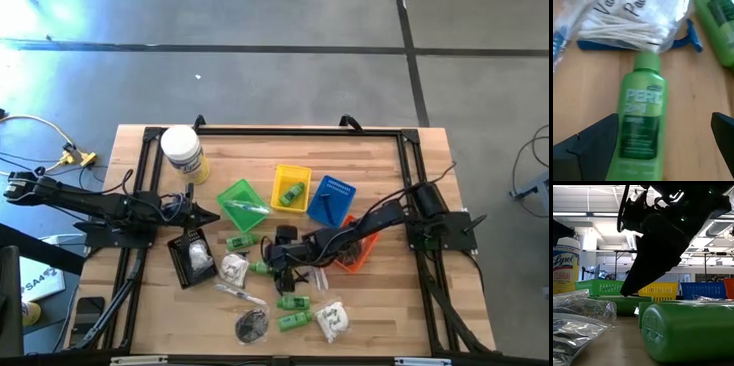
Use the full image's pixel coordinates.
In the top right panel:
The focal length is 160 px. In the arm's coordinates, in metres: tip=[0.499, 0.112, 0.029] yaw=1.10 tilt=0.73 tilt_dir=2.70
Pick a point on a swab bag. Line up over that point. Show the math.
Swab bag: at (634, 20)
Spot straight below the gripper: (667, 121)
Error right in the picture ≈ -0.027 m
Error up in the picture ≈ 0.087 m
Picture right, in the arm's axes = (cos(yaw), sin(yaw)) = (cos(1.10), sin(1.10)) = (0.454, 0.891)
Picture up, in the arm's axes = (-sin(yaw), cos(yaw)) = (-0.891, 0.454)
Move = error right × picture right + error up × picture up = -0.027 × (0.454, 0.891) + 0.087 × (-0.891, 0.454) = (-0.090, 0.015) m
New position = tip + move = (0.499, 0.112) + (-0.090, 0.015) = (0.409, 0.127) m
Distance to move = √((-0.090)² + 0.015²) = 0.091 m
Lined up already (within 0.02 m)? 0.091 ≥ 0.02, so no
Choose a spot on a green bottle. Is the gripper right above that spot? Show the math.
Green bottle: at (642, 123)
Spot straight below the gripper: (667, 121)
Error right in the picture ≈ -0.018 m
Error up in the picture ≈ -0.004 m
Picture right, in the arm's axes = (cos(yaw), sin(yaw)) = (cos(1.10), sin(1.10)) = (0.454, 0.891)
Picture up, in the arm's axes = (-sin(yaw), cos(yaw)) = (-0.891, 0.454)
Move = error right × picture right + error up × picture up = -0.018 × (0.454, 0.891) + (-0.004) × (-0.891, 0.454) = (-0.005, -0.018) m
New position = tip + move = (0.499, 0.112) + (-0.005, -0.018) = (0.494, 0.094) m
Distance to move = √((-0.005)² + (-0.018)²) = 0.019 m
Lined up (within 0.02 m)? 0.019 < 0.02, so yes
